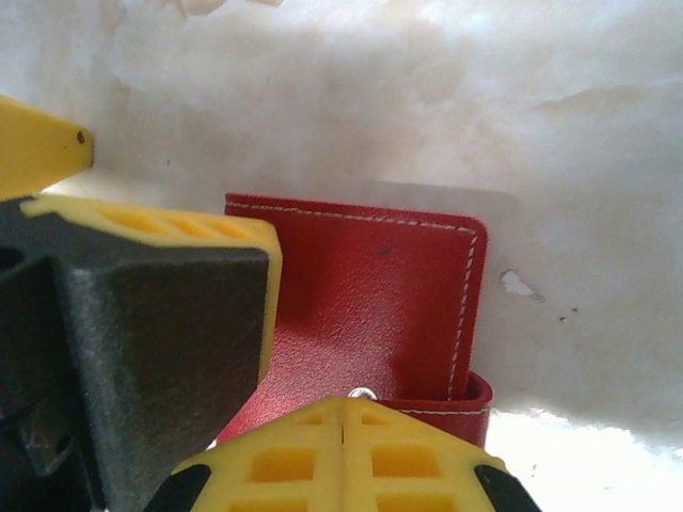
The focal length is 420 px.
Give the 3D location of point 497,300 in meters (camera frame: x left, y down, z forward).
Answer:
(-0.042, 0.011, 0.111)

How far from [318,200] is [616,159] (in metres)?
0.077

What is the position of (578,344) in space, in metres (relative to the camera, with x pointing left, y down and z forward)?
(-0.060, 0.021, 0.105)

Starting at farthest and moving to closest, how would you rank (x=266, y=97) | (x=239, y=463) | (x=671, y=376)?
(x=266, y=97), (x=671, y=376), (x=239, y=463)

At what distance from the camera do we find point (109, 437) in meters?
0.067

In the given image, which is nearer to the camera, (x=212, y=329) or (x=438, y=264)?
(x=212, y=329)

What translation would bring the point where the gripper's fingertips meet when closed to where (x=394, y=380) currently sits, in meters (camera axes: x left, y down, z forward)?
(-0.013, -0.004, 0.016)

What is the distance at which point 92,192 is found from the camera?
163mm

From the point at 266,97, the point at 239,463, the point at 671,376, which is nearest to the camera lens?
the point at 239,463

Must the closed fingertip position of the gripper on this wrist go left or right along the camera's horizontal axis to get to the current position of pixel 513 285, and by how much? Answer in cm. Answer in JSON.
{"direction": "right", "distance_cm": 4.4}

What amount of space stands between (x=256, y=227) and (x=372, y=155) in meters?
0.040

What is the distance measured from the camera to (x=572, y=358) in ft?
0.349

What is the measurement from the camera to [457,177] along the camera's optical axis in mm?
111

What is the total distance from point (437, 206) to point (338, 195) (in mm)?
29

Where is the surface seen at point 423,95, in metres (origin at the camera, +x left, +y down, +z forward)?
(-0.022, -0.044, 0.111)

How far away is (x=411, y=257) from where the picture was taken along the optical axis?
0.103 meters

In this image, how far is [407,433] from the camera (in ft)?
0.239

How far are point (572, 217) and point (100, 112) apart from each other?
16.2 centimetres

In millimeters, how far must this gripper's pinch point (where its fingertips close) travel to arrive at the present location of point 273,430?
23

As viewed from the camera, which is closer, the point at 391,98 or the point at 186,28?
the point at 391,98

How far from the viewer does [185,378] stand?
0.072 meters

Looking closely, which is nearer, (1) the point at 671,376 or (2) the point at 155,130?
(1) the point at 671,376

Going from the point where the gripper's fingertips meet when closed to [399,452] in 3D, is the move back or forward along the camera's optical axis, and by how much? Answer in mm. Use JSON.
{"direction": "back", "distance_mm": 22}

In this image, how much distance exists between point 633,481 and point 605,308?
0.045 m

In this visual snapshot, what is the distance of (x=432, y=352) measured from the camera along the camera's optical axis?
0.344 ft

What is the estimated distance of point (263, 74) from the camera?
128mm
